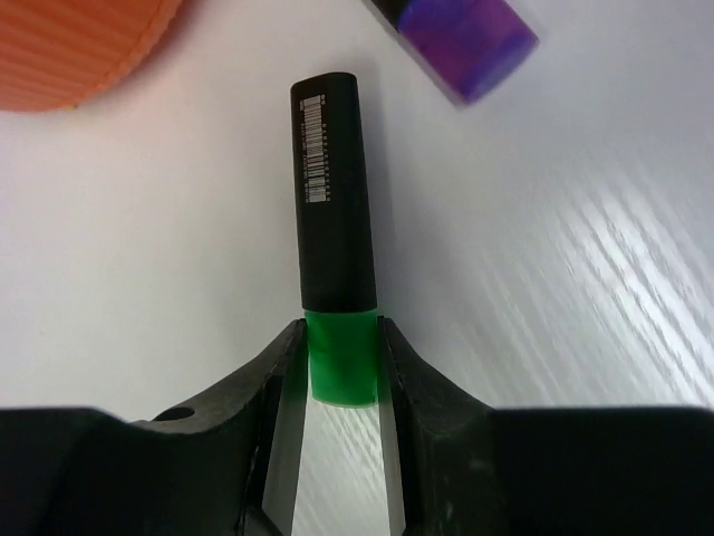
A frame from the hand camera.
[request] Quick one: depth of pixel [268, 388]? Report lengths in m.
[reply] 0.09 meters
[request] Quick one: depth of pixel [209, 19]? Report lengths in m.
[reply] 0.16 meters
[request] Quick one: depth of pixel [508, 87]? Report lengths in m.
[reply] 0.13 meters
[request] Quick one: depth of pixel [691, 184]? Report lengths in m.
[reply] 0.12 meters
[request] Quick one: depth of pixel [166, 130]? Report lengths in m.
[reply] 0.17 meters
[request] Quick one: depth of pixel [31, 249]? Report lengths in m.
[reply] 0.19 meters
